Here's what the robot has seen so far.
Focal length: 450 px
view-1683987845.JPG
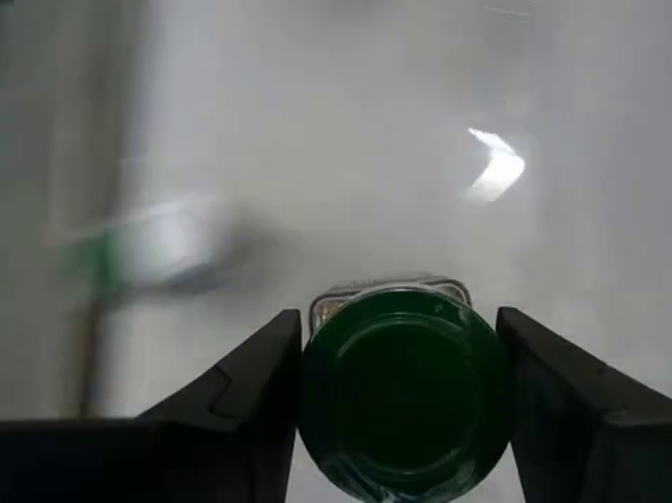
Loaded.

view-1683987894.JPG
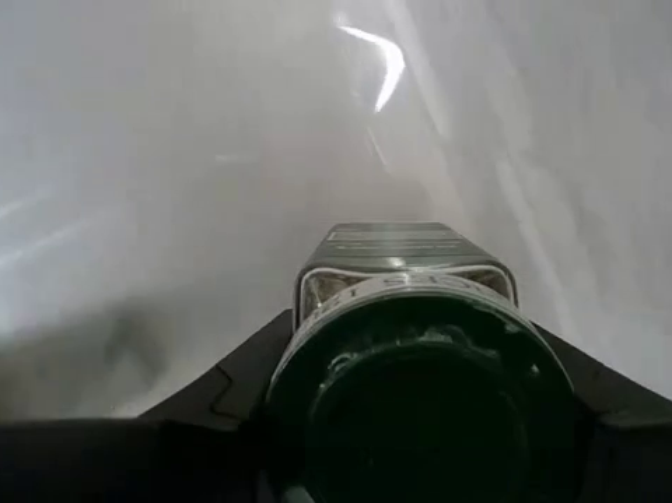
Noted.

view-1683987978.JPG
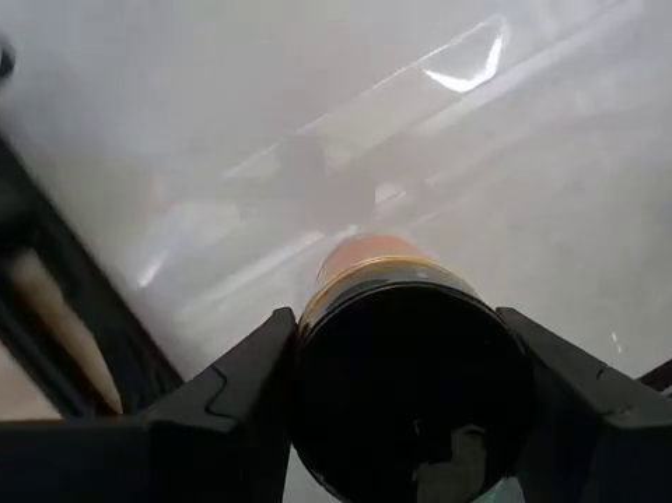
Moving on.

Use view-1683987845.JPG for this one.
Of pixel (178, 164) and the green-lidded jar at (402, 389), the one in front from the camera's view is the green-lidded jar at (402, 389).
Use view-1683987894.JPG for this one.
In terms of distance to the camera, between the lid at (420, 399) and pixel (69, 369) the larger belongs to pixel (69, 369).
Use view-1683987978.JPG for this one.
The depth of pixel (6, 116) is 29 centimeters.
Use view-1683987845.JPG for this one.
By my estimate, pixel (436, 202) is 34 centimeters from the camera.
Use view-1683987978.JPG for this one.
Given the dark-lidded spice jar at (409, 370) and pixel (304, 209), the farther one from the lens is pixel (304, 209).
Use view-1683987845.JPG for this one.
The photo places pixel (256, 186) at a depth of 37 centimeters.
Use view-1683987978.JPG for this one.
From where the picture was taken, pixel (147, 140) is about 30 centimeters away.
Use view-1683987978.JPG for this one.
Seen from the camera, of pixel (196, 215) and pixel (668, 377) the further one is pixel (668, 377).
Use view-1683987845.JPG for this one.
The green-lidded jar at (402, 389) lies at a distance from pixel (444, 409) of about 1 centimeter.
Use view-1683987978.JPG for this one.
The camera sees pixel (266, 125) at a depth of 30 centimeters.
